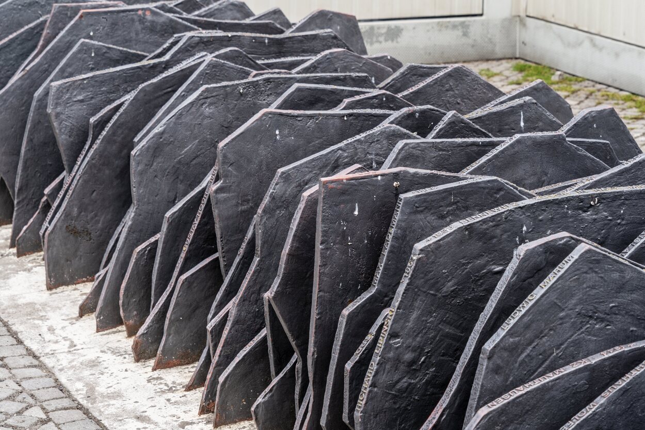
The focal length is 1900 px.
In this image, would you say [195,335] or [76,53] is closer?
[195,335]

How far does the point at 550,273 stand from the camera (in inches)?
223

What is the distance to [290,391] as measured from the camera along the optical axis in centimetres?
766

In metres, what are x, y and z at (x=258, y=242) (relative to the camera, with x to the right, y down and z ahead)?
(-0.26, 0.11, 7.65)

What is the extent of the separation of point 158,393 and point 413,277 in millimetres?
2692

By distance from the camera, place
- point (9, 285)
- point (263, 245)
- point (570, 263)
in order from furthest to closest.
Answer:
point (9, 285) > point (263, 245) > point (570, 263)

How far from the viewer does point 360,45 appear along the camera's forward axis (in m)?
12.9

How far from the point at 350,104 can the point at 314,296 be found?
86.9 inches

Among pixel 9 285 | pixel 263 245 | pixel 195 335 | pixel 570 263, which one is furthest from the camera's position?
pixel 9 285

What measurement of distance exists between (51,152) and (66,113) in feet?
3.95

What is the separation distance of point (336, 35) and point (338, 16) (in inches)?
48.0

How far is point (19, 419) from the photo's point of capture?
8187 mm

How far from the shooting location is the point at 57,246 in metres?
10.5

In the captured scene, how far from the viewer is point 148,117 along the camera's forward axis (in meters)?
10.1

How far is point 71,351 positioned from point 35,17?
4.49m

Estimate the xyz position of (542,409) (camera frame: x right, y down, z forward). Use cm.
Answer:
(64, 56, 552)

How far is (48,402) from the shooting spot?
8.45 m

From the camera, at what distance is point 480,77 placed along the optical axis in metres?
10.2

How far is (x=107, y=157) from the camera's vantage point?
10086 millimetres

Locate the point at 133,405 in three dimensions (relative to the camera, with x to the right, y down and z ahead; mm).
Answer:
(-822, 828, 8250)

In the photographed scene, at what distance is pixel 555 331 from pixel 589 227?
2.78 ft

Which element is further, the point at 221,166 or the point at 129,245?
the point at 129,245
